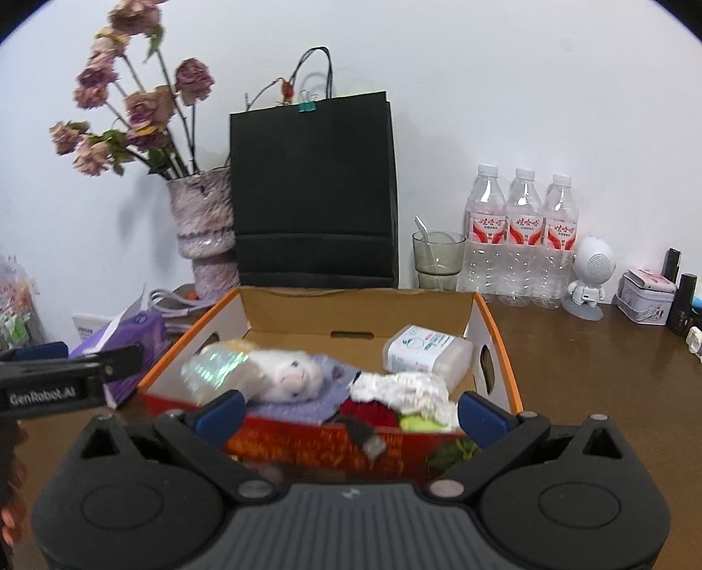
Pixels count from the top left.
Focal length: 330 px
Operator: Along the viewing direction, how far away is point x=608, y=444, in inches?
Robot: Point x=608, y=444 lies at roughly 2.5 in from the camera.
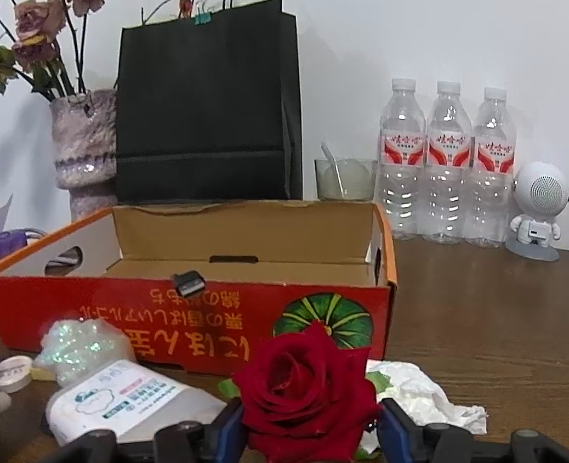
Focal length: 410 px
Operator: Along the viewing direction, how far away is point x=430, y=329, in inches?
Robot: Point x=430, y=329 lies at roughly 12.0 in from the camera.
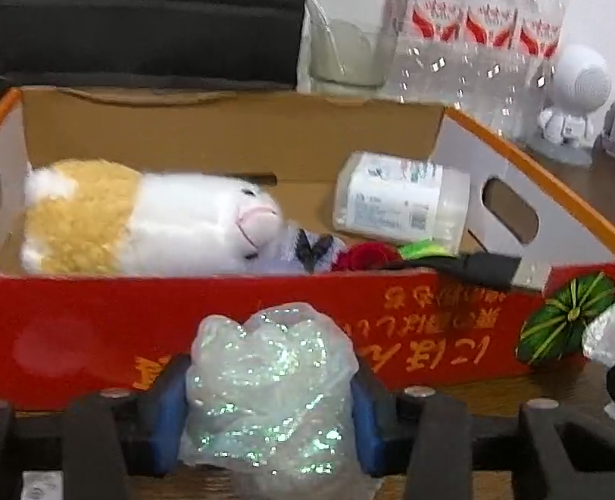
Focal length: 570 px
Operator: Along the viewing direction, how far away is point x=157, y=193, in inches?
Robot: Point x=157, y=193 lies at roughly 9.1 in from the camera.
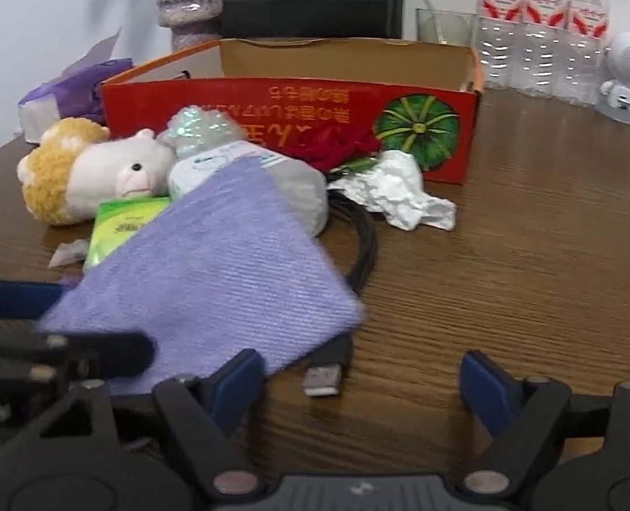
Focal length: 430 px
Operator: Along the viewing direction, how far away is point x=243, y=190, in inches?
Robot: Point x=243, y=190 lies at roughly 7.5 in from the camera.
